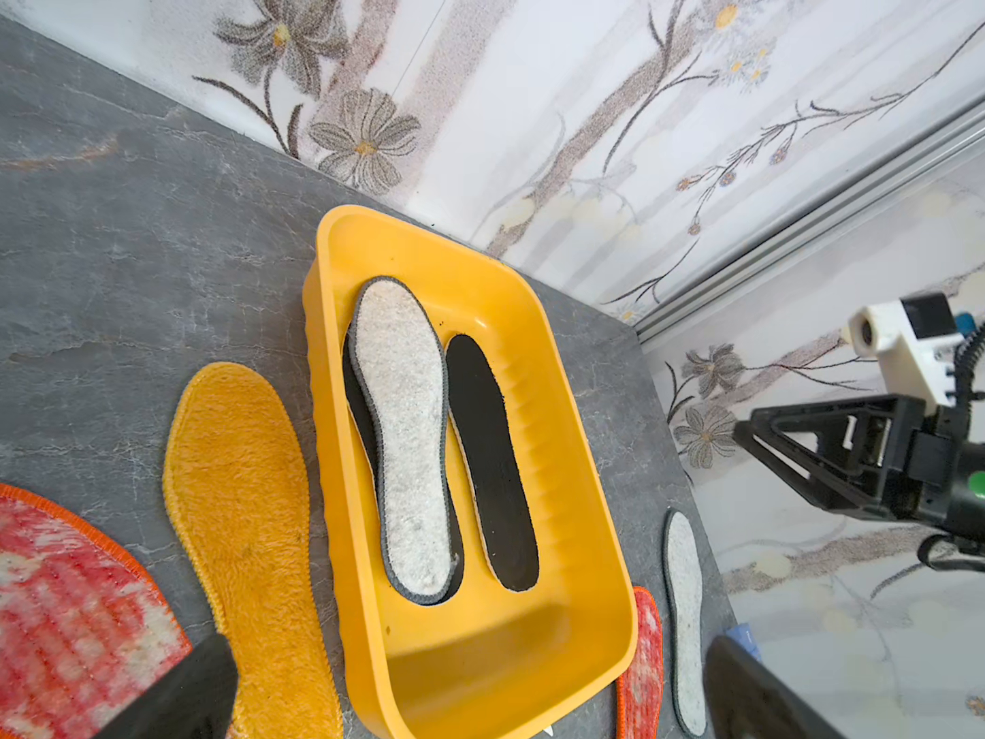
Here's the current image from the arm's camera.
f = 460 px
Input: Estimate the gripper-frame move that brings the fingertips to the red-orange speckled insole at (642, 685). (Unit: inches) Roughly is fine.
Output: Shift 6 inches right, 13 inches down and 9 inches forward.
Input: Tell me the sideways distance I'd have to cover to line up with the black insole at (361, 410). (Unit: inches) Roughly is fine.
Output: 3 inches left or so.
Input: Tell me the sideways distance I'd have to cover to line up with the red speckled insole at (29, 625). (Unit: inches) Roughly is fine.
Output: 7 inches left or so.
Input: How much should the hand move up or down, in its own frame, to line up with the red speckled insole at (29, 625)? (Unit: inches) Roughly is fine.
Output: In the end effector's frame, the vertical correction needed to align with the red speckled insole at (29, 625) is 3 inches down.
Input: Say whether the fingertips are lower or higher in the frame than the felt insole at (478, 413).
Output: In the frame, the fingertips appear lower than the felt insole at (478, 413).
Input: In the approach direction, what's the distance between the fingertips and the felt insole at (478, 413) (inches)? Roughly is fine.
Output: About 12 inches, forward only.
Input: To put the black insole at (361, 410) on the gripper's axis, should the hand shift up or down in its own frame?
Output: For pointing at the black insole at (361, 410), the required vertical shift in the end effector's frame is down.
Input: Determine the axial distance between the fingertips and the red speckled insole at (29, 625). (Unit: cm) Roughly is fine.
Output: Still 7 centimetres.
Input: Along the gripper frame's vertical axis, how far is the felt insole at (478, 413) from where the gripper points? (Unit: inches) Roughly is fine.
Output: The gripper's vertical error to the felt insole at (478, 413), expressed in its own frame, is 4 inches down.
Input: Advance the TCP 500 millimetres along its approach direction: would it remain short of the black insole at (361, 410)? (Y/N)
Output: N
